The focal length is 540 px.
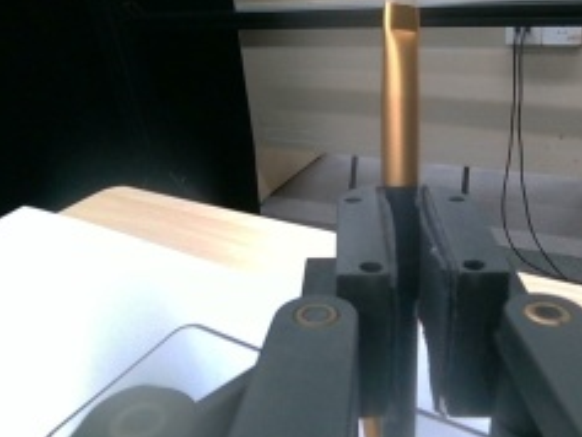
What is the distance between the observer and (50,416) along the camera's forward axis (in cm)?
31.5

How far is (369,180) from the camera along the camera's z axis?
202.8 cm

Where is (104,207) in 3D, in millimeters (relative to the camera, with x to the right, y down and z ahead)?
(-200, -13, 607)

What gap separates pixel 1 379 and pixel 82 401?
6.6 cm

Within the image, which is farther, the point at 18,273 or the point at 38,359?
the point at 18,273

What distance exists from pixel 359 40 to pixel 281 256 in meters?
1.170

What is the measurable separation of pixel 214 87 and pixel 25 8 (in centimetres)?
46.9

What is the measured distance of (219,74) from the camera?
4.348ft

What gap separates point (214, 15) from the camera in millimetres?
1232

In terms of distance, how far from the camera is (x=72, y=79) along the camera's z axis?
4.758 feet

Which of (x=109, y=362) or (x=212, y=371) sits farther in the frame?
(x=109, y=362)

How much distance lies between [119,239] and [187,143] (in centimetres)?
106.7

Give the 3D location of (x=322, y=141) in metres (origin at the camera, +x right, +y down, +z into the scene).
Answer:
(0.109, -0.253, 1.736)

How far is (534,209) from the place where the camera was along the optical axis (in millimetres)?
1632

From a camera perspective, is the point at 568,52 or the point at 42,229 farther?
the point at 568,52

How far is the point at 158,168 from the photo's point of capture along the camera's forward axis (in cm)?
159.7

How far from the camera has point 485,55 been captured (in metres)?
1.286
